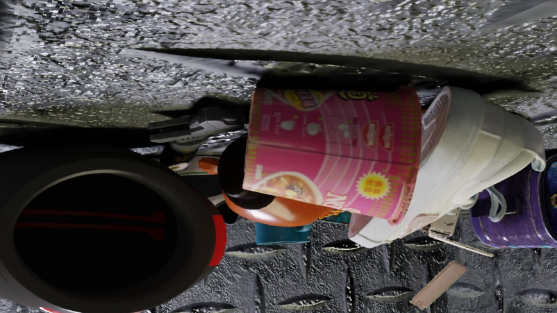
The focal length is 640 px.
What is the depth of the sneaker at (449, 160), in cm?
53.0
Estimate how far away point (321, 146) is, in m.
0.390
